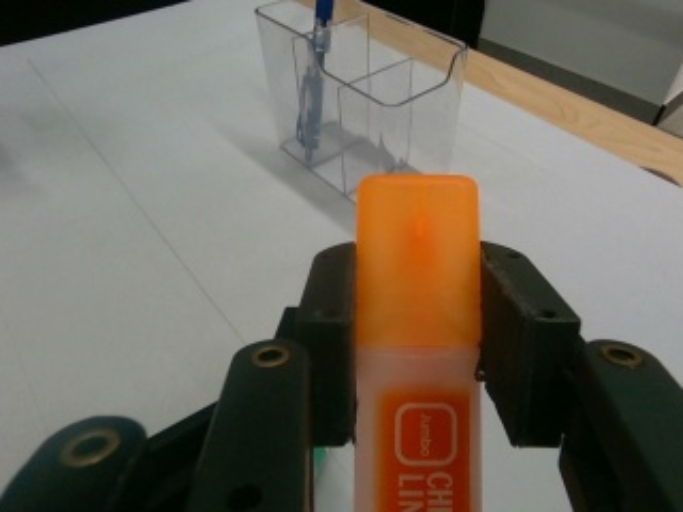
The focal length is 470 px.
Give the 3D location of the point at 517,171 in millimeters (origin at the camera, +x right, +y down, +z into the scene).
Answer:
(129, -62, 330)

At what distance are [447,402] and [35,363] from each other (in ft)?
0.766

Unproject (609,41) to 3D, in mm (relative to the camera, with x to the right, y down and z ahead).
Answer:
(888, -712, 1466)

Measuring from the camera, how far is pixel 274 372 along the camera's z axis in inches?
2.64

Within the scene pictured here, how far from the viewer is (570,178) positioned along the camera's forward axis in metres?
0.322

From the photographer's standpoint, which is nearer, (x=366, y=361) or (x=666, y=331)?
(x=366, y=361)

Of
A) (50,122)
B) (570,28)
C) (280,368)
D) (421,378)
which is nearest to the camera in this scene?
(280,368)

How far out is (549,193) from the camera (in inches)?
12.31

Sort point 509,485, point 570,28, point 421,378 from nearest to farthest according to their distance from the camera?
1. point 421,378
2. point 509,485
3. point 570,28

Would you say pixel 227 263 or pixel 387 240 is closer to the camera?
pixel 387 240

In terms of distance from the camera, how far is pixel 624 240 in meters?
0.279

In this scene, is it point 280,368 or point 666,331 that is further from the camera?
point 666,331

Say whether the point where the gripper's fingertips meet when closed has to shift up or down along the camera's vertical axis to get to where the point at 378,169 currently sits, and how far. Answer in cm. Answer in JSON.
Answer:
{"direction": "up", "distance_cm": 5.6}

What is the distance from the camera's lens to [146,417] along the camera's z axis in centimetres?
22.0

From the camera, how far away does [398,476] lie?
0.292 feet

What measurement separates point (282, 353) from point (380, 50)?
27.5 centimetres

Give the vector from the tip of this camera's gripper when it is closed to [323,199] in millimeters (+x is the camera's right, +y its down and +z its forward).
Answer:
(-29, -45, 208)

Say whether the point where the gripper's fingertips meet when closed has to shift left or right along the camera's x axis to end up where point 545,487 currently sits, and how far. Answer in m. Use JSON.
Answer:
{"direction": "right", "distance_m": 0.068}

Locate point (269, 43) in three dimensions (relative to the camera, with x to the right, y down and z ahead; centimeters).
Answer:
(-4.5, -13.4, 29.6)

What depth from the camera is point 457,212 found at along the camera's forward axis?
0.094 metres

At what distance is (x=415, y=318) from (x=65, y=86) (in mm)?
473

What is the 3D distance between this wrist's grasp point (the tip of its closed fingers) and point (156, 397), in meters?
0.167

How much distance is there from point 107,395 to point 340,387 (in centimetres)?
19.4

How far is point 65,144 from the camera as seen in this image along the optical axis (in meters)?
0.380

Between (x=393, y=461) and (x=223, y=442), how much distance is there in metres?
0.046

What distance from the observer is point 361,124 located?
0.258m

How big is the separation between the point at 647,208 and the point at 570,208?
0.053m
